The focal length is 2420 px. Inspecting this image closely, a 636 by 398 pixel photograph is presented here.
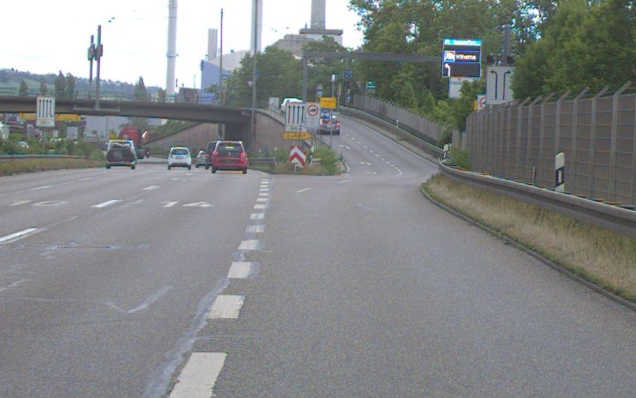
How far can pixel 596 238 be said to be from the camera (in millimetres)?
32329

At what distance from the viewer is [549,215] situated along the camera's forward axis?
3863 centimetres

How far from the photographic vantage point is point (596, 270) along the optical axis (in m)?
26.3

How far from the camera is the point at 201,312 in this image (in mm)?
20964

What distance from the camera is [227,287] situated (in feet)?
80.7

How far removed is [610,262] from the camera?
1073 inches

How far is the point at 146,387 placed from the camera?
49.0 feet

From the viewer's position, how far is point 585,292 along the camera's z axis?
24433 mm

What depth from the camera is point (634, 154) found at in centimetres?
3510
